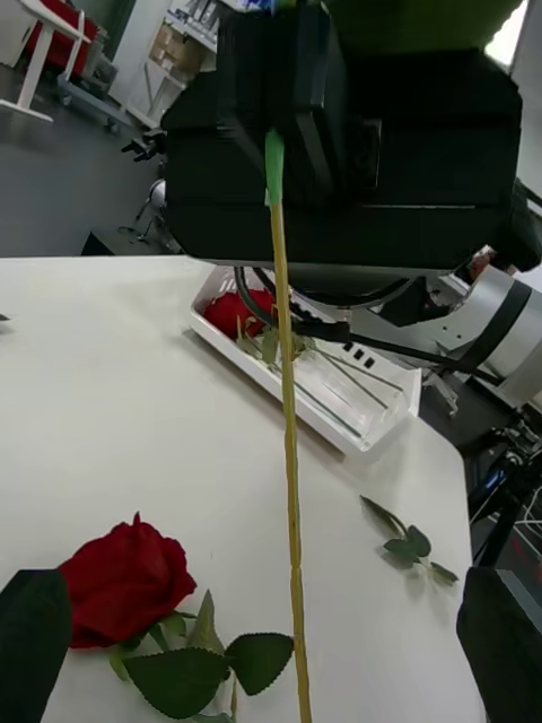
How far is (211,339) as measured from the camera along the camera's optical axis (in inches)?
25.20

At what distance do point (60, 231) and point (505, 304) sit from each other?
2.672 meters

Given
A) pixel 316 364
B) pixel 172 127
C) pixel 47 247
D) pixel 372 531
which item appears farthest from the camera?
pixel 47 247

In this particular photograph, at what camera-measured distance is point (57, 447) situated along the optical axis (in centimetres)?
37.7

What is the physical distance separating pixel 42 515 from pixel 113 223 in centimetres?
302.8

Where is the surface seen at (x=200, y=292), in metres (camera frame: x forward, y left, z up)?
(0.644, 0.099, 0.101)

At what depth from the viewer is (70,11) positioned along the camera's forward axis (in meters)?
4.225

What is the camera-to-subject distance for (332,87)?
100mm

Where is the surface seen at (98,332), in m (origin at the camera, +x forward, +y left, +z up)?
(0.545, 0.209, 0.036)

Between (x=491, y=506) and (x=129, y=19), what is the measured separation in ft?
22.989

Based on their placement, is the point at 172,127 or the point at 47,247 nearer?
the point at 172,127

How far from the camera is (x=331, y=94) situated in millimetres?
100

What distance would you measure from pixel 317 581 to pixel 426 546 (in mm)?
208

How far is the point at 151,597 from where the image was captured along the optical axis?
263mm

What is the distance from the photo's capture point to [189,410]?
52.5cm

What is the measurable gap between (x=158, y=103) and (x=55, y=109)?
1.735m

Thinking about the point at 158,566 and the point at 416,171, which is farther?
the point at 158,566

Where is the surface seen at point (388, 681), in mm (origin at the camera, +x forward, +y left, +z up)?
(379, -104, -277)

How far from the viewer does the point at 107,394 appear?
0.466 m

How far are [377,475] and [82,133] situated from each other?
4.873 meters

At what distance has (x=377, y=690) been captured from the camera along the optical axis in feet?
1.198

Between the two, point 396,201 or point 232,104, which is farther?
point 396,201

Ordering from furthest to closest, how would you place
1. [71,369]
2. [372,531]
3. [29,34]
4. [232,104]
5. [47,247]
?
[29,34]
[47,247]
[372,531]
[71,369]
[232,104]
